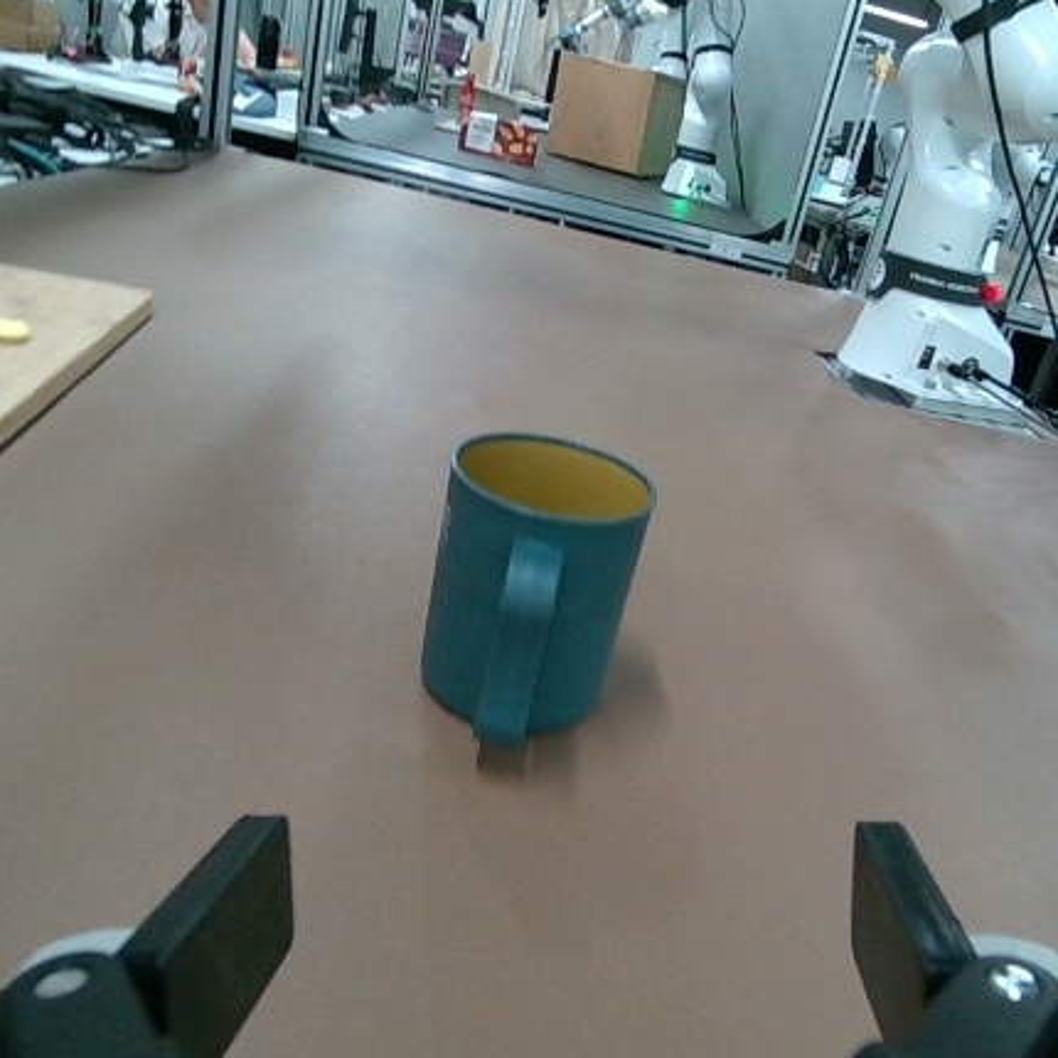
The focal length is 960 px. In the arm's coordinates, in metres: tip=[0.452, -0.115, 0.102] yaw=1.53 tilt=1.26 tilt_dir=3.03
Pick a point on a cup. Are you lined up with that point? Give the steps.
Cup: at (574, 559)
Going straight down, the gripper lands: below the picture
Error right in the picture ~ -0.002 m
Error up in the picture ~ 0.176 m
Picture right, in the arm's axes = (cos(yaw), sin(yaw)) = (cos(1.53), sin(1.53)) = (0.041, 0.999)
Picture up, in the arm's axes = (-sin(yaw), cos(yaw)) = (-0.999, 0.041)
Move = error right * picture right + error up * picture up = -0.002 * (0.041, 0.999) + 0.176 * (-0.999, 0.041) = (-0.176, 0.005) m
New position = tip + move = (0.452, -0.115) + (-0.176, 0.005) = (0.276, -0.110) m
Distance to move = sqrt((-0.176)**2 + 0.005**2) = 0.176 m
Lined up (within 0.02 m)? 0.176 >= 0.02, so no
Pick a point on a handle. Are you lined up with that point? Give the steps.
Handle: at (525, 613)
Going straight down, the gripper lands: below the picture
Error right in the picture ~ -0.015 m
Error up in the picture ~ 0.158 m
Picture right, in the arm's axes = (cos(yaw), sin(yaw)) = (cos(1.53), sin(1.53)) = (0.041, 0.999)
Picture up, in the arm's axes = (-sin(yaw), cos(yaw)) = (-0.999, 0.041)
Move = error right * picture right + error up * picture up = -0.015 * (0.041, 0.999) + 0.158 * (-0.999, 0.041) = (-0.158, -0.009) m
New position = tip + move = (0.452, -0.115) + (-0.158, -0.009) = (0.294, -0.124) m
Distance to move = sqrt((-0.158)**2 + (-0.009)**2) = 0.158 m
Lined up (within 0.02 m)? 0.158 >= 0.02, so no
